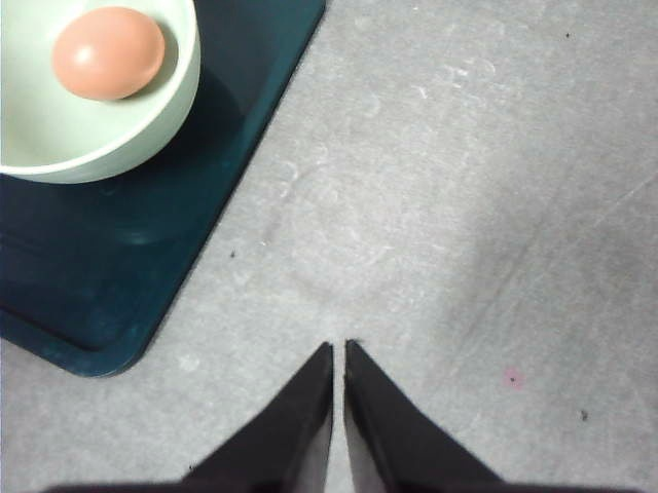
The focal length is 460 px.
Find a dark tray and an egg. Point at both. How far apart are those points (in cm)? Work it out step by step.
Dark tray: at (97, 256), depth ≈ 25.0 cm
Egg: at (108, 53), depth ≈ 23.4 cm
Difference across the image ≈ 10.3 cm
Depth difference = 25.0 - 23.4 = 1.6 cm
Straight-line distance = √(difference across the image² + depth difference²) = √(10.3² + 1.6²) = 10.4 cm
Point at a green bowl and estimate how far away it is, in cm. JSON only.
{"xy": [63, 138], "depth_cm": 24.9}
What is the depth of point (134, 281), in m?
0.25
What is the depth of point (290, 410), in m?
0.09
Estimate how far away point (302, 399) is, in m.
0.09
